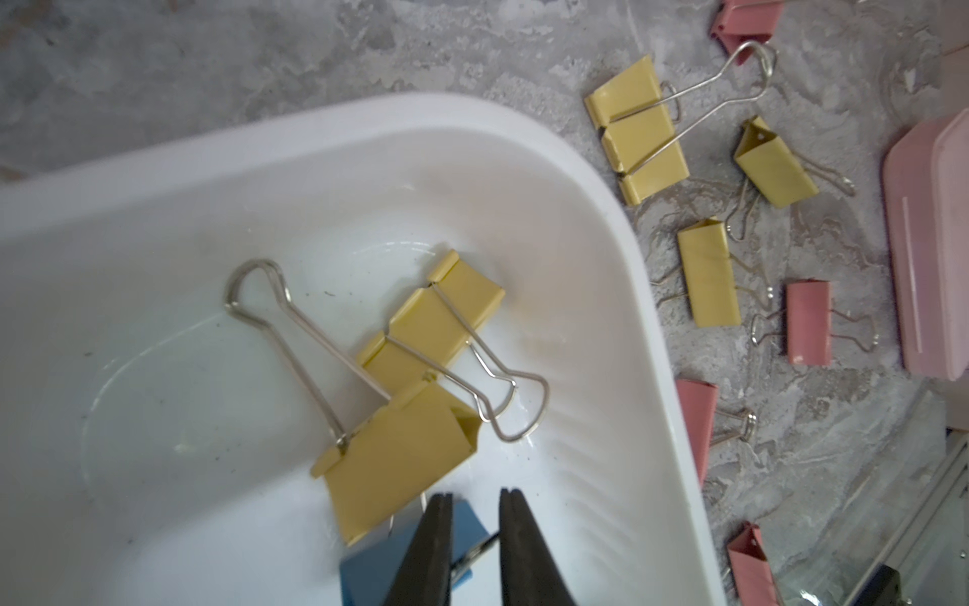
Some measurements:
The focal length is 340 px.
the yellow clip @ (765,158) length: 5cm.
point-to-point distance the pink clip @ (748,19)–the yellow clip @ (765,158): 6cm.
